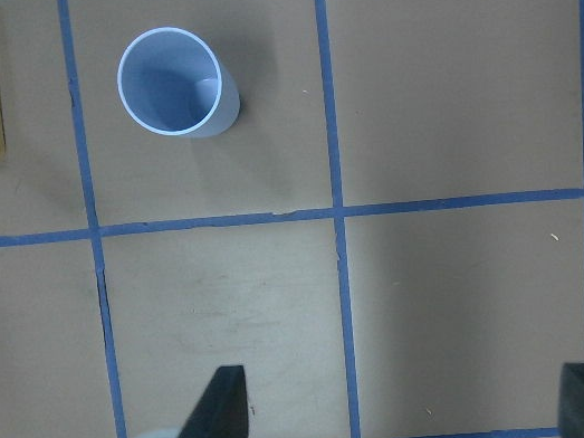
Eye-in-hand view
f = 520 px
the cup up/down from approach axis (gripper frame) ... 116 mm up
the cup lateral displacement ... 190 mm to the left
